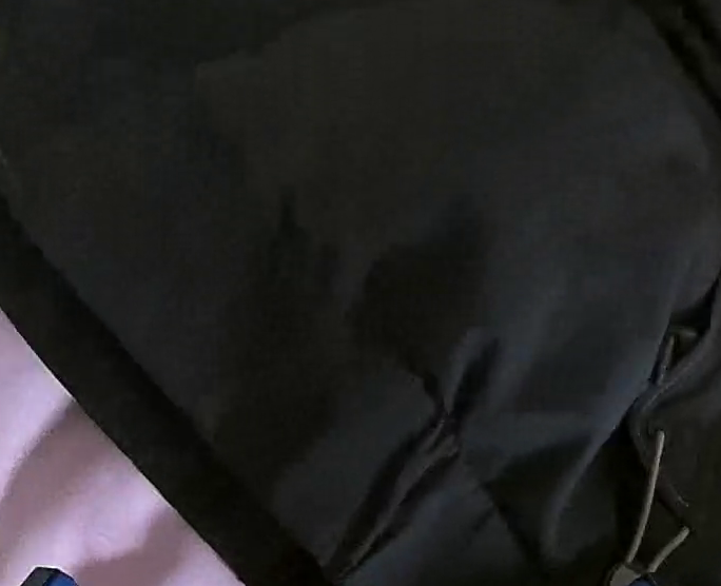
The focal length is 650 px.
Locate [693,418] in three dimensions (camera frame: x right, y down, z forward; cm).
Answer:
(9.2, 3.2, 16.1)

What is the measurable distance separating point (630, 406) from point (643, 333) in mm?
18

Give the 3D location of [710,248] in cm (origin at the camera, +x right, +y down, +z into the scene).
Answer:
(10.5, -1.6, 17.7)

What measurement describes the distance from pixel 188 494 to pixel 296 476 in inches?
1.18

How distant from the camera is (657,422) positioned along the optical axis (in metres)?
0.152

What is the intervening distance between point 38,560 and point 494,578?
0.103m

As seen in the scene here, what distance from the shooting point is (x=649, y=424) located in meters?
0.150

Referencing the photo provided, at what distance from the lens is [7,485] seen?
0.127m

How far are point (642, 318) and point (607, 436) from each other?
29 mm

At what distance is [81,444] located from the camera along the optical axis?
135 mm

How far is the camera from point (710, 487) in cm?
15.6

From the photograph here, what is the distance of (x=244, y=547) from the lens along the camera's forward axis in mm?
135

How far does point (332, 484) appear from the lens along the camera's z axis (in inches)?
4.81

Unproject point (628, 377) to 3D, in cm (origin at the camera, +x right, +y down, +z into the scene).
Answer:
(6.0, 1.8, 13.7)

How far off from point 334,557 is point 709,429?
115 millimetres

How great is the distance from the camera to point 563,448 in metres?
0.130

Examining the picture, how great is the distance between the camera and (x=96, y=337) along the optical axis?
0.442 ft
